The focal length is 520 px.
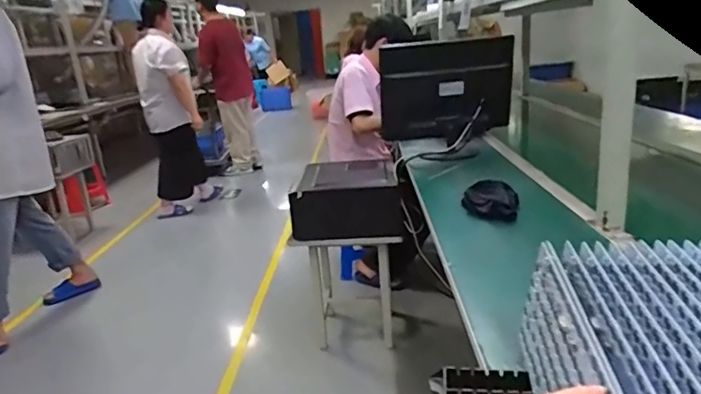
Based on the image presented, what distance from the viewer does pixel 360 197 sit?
186.0cm

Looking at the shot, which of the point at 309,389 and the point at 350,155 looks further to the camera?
the point at 350,155

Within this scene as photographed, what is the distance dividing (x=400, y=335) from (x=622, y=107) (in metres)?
1.370

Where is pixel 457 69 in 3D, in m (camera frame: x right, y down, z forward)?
(0.340, -0.405, 1.635)

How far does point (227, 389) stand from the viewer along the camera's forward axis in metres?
1.750

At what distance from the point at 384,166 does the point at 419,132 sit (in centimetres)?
26.4

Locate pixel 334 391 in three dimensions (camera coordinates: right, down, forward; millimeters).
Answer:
(-55, 684, 1813)

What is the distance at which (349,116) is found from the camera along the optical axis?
7.713 ft

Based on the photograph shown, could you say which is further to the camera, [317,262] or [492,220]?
[317,262]

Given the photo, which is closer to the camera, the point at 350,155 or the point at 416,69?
the point at 416,69

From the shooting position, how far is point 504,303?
36.53 inches

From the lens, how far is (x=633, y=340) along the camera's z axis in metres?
0.413

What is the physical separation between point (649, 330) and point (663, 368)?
0.049 metres

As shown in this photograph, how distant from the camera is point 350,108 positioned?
235.9 cm

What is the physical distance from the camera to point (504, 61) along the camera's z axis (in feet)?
5.477

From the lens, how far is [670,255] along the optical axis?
54.1cm

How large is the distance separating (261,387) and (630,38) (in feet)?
5.021

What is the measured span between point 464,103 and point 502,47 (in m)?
0.211

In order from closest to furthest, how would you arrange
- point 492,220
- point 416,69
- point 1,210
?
point 492,220, point 416,69, point 1,210

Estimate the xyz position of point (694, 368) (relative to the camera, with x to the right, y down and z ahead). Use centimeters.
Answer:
(25.0, 12.5, 37.5)

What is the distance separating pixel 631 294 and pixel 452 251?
0.475 m

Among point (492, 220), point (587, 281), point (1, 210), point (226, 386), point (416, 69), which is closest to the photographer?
point (587, 281)

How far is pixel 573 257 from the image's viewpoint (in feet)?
1.832
